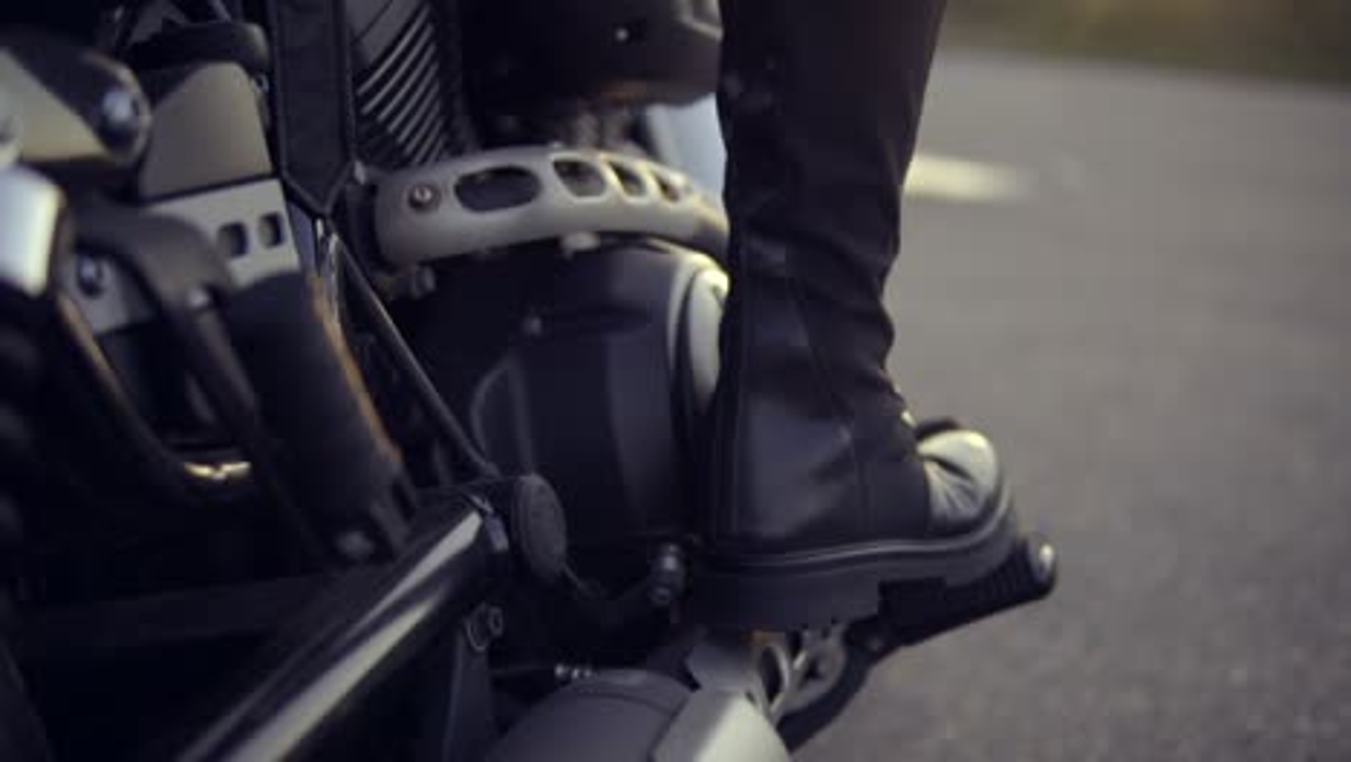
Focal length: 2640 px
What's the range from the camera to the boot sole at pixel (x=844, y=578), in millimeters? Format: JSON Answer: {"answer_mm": 1520}
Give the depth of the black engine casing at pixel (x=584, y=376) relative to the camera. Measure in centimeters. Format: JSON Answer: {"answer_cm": 149.8}
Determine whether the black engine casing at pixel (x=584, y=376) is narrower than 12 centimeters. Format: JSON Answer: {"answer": false}
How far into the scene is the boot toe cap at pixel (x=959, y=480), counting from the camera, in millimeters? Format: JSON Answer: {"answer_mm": 1638}
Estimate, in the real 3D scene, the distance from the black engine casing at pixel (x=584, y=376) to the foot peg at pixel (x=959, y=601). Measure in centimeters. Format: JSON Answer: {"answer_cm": 31.1}
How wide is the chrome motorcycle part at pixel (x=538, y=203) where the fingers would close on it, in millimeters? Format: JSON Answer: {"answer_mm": 50}
